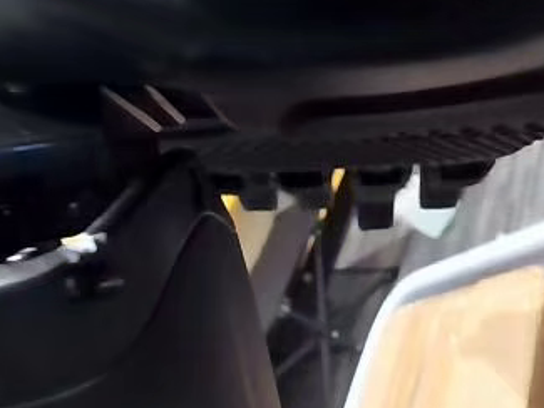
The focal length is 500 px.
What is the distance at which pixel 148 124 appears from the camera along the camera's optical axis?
63 millimetres

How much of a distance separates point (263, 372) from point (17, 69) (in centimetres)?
4.7

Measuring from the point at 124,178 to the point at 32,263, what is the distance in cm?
1.8

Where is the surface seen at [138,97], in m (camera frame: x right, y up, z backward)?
(-0.015, 0.012, -0.060)

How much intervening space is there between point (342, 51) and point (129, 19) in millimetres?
20

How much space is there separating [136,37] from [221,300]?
30 millimetres

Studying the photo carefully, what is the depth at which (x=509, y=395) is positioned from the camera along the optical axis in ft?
0.596

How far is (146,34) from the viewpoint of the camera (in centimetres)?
4.9

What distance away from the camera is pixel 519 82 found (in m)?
0.056

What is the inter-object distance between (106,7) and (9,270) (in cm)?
2.5

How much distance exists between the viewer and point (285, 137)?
0.067 metres

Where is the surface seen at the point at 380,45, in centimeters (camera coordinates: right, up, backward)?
(1.1, 1.6, -5.2)

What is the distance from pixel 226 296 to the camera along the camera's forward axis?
62mm

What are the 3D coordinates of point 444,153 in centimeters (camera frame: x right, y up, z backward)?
(2.6, 0.8, -7.7)

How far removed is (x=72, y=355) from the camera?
4.7 centimetres

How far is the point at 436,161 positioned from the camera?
0.081 m

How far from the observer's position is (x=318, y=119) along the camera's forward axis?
0.205ft

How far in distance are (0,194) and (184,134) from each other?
0.023m
